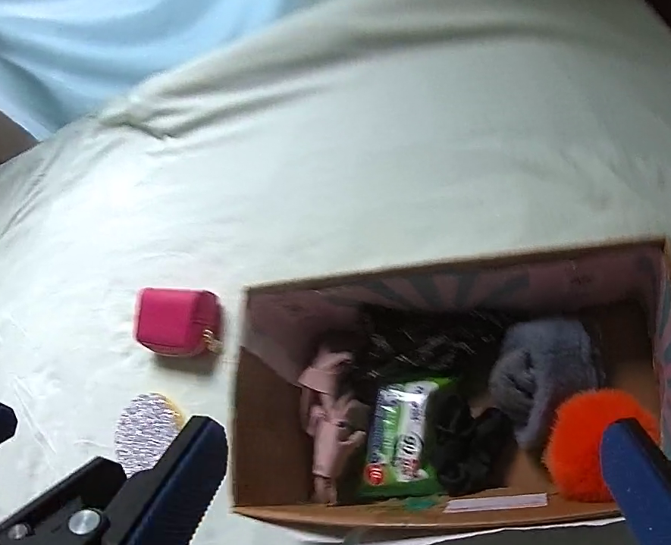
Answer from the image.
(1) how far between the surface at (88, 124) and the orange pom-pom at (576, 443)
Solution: about 946 mm
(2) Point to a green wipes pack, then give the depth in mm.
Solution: (401, 436), 296 mm
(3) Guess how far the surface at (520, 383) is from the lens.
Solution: about 260 mm
